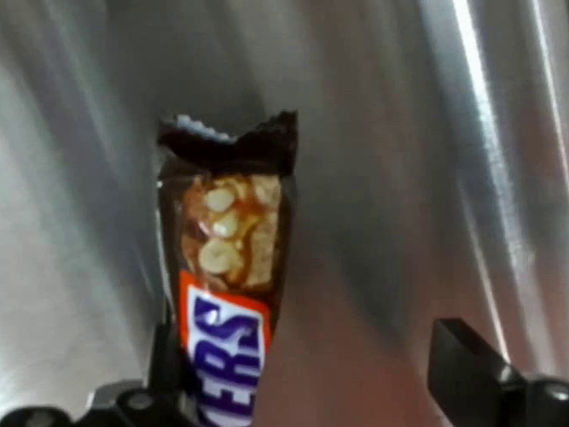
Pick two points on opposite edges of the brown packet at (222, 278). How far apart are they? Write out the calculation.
True size ~ 2.7 cm
Endpoints: (165, 278), (282, 278)
Size in pixels = 282 - 165 = 117 px
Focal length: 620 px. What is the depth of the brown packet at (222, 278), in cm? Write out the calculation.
Depth = focal length * true size / size in pixels = 620 * 2.7 / 117 = 14.3 cm
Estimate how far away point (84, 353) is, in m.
0.168
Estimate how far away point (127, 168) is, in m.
0.151
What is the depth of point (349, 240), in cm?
15.9
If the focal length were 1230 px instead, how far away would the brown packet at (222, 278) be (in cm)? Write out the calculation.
Depth = focal length * true size / size in pixels = 1230 * 2.7 / 117 = 28.4 cm
